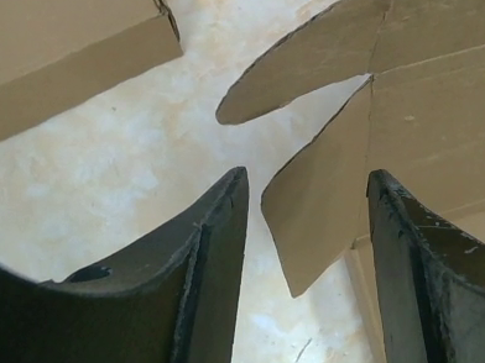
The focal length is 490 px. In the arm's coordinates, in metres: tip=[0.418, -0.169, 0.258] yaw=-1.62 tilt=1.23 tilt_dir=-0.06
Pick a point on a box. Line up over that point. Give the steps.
Box: pixel (36, 8)
Where the gripper would land: (305, 253)
Gap right in the image ≈ -0.198 m
Gap up in the image ≈ 0.163 m
Image right, in the arm's axes = (cos(yaw), sin(yaw)) = (cos(-1.62), sin(-1.62)) = (-0.049, -0.999)
Image up, in the arm's axes = (-sin(yaw), cos(yaw)) = (0.999, -0.049)
Move = gap right × image right + gap up × image up = -0.198 × (-0.049, -0.999) + 0.163 × (0.999, -0.049) = (0.173, 0.190) m
Goal = tip + move = (0.418, -0.169) + (0.173, 0.190) = (0.591, 0.021) m
Length of the move = √(0.173² + 0.190²) = 0.257 m
Lined up before the move (within 0.02 m)? 0.257 ≥ 0.02, so no
